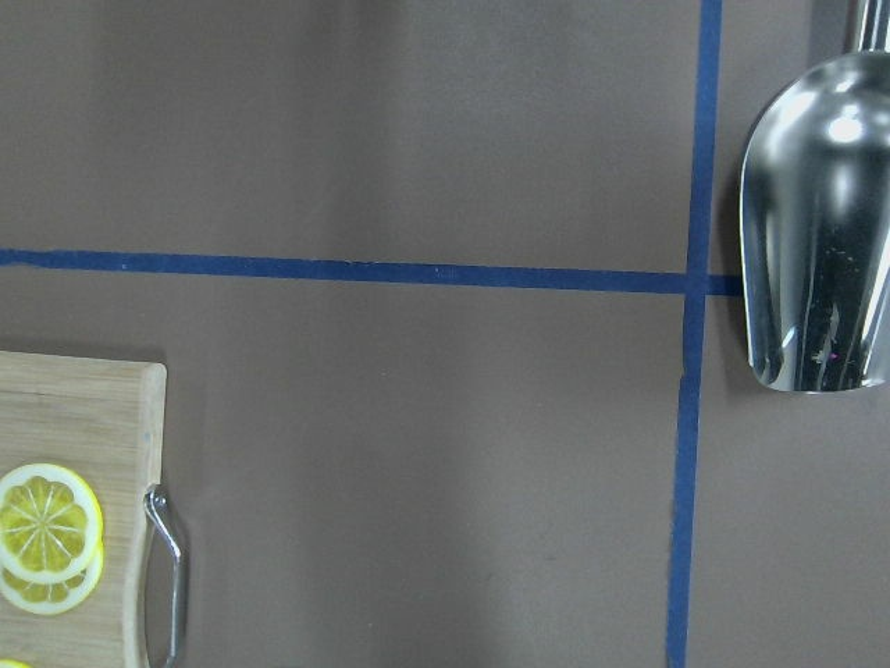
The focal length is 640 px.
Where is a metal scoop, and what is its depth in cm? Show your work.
Location: (816, 156)
Endpoints: (814, 67), (814, 391)
Span in pixels = 391 - 67 = 324 px
Physical span ≈ 13.9 cm
Depth = focal length * physical span / span in pixels = 640 * 13.9 / 324 = 27.5 cm
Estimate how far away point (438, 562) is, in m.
0.320
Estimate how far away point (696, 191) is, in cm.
30.7
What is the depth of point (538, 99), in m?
0.312
